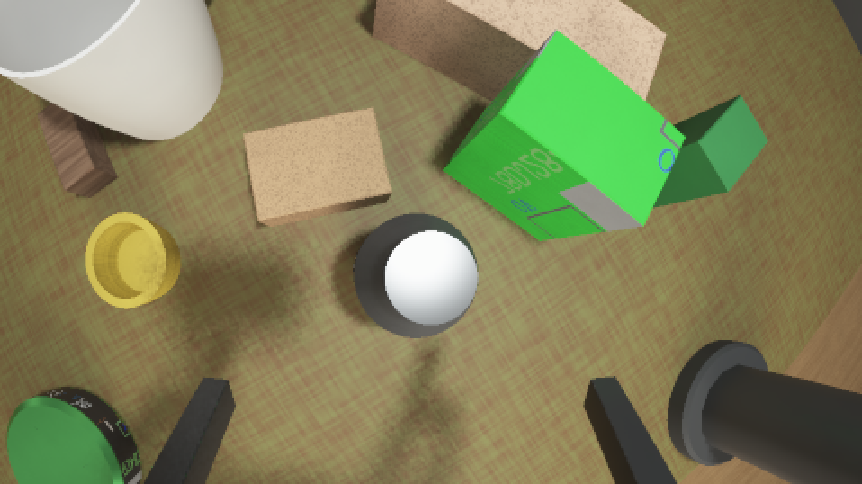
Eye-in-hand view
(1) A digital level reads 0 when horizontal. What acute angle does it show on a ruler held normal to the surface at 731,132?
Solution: 90 deg.
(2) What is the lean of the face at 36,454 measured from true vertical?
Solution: 90 deg.
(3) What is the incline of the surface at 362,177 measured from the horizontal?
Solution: 0 deg.
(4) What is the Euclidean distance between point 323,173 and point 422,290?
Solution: 9.5cm.
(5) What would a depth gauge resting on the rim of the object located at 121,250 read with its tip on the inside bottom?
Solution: 2.6cm.
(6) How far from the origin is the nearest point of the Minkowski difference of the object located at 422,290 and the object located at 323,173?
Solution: 1.4cm.
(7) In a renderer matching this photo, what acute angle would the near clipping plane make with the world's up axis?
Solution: 80 deg.
